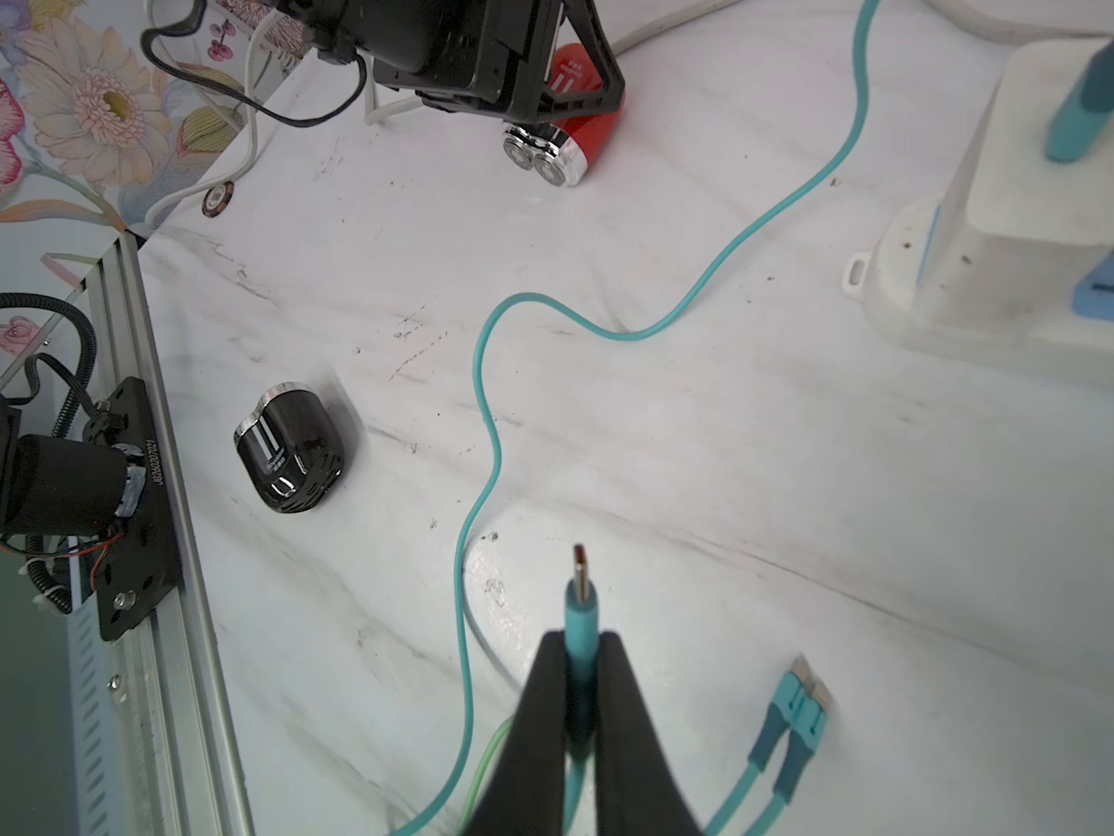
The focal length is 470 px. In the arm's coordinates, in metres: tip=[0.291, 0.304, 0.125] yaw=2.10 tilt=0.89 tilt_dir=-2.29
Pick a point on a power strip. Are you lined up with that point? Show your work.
Power strip: at (1099, 341)
Going straight down, the gripper lands at: (681, 629)
Error right in the picture ≈ 0.140 m
Error up in the picture ≈ 0.081 m
Picture right, in the arm's axes = (cos(yaw), sin(yaw)) = (cos(2.10), sin(2.10)) = (-0.505, 0.863)
Picture up, in the arm's axes = (-sin(yaw), cos(yaw)) = (-0.863, -0.505)
Move = error right · picture right + error up · picture up = 0.140 · (-0.505, 0.863) + 0.081 · (-0.863, -0.505) = (-0.141, 0.080) m
New position = tip + move = (0.291, 0.304) + (-0.141, 0.080) = (0.150, 0.384) m
Length of the move = √((-0.141)² + 0.080²) = 0.162 m
Lined up (within 0.02 m)? 0.162 ≥ 0.02, so no
